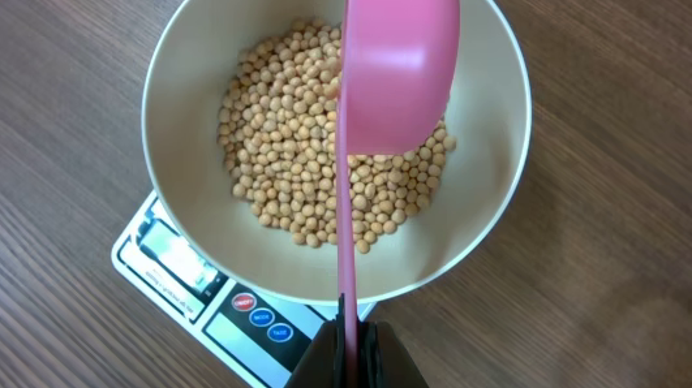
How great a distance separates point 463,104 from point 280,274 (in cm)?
12.9

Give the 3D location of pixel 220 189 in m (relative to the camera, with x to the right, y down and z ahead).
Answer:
(-0.065, -0.002, 0.223)

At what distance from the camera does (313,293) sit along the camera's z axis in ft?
0.582

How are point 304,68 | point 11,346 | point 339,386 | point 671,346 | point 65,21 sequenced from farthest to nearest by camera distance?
point 65,21 > point 11,346 > point 671,346 > point 304,68 > point 339,386

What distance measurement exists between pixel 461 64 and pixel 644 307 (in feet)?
0.631

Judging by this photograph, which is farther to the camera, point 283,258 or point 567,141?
point 567,141

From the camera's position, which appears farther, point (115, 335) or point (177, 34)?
point (115, 335)

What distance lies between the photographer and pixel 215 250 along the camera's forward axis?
7.17 inches

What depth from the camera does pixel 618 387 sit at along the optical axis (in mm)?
253

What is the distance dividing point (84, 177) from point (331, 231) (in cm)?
18.5

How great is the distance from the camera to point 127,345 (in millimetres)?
277

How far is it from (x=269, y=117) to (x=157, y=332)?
16.2 cm

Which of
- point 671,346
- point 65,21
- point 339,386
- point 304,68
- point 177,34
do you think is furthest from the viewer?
point 65,21

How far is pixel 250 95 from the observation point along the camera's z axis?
22.9 centimetres

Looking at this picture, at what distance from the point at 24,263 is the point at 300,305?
0.194m

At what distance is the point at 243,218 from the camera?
22.4cm

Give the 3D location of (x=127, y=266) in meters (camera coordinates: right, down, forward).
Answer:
(-0.137, 0.045, 0.268)

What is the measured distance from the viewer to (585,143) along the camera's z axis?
0.270 meters

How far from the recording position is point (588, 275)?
26.1cm

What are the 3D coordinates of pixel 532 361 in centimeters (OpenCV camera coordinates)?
(11.5, 10.3, 25.8)

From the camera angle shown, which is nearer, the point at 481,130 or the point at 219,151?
the point at 481,130

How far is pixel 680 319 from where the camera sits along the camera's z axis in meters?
0.254
